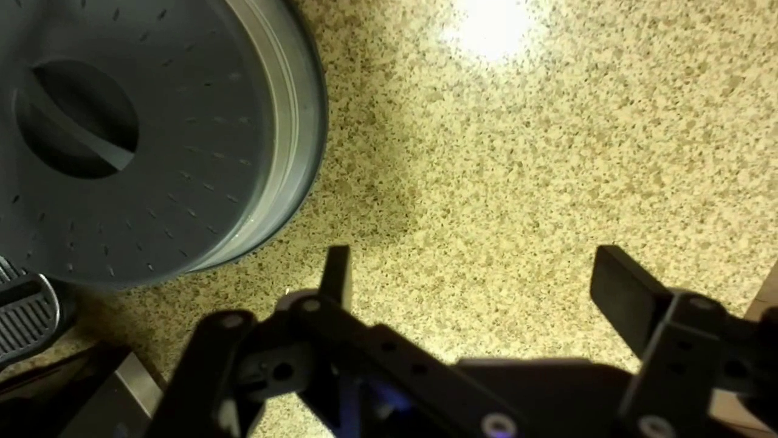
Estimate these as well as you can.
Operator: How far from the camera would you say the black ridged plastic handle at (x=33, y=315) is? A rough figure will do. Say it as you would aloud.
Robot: Thirty-one centimetres.
